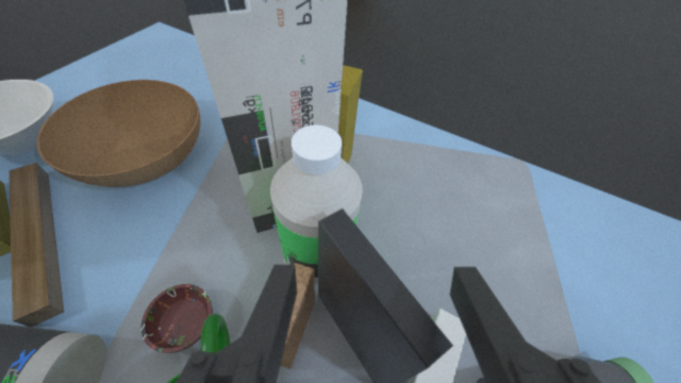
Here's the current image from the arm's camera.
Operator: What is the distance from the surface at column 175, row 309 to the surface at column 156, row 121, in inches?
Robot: 10 in
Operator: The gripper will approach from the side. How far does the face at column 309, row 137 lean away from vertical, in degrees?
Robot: 90°
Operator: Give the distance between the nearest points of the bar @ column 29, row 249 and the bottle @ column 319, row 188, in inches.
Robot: 7 in
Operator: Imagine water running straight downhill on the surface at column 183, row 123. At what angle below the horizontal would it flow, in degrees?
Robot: 46°
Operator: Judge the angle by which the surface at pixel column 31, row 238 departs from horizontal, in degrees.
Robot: 0°
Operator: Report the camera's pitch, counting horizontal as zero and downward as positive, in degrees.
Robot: 53°
